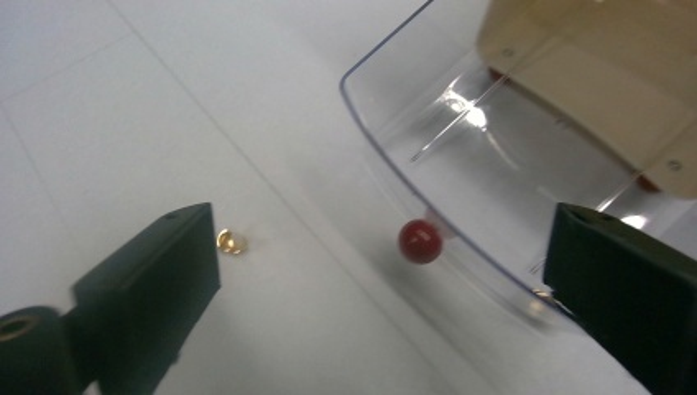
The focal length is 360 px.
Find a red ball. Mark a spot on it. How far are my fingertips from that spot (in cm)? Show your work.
Where the fingertips would meet: pixel (376, 217), depth ≈ 11.2 cm
Red ball: pixel (420, 237), depth ≈ 13.3 cm
Forward = object depth - fingertip depth = 13.3 - 11.2 = 2.1 cm
Right of the fingertips ≈ 1.8 cm
Down from the fingertips ≈ 0.9 cm
Straight-line distance = sqrt(forward^2 + right^2 + down^2) = sqrt(2.1^2 + 1.8^2 + 0.9^2) = 2.9 cm
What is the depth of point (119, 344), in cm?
5.8
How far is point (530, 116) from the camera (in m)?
0.20
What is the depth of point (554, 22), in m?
0.20
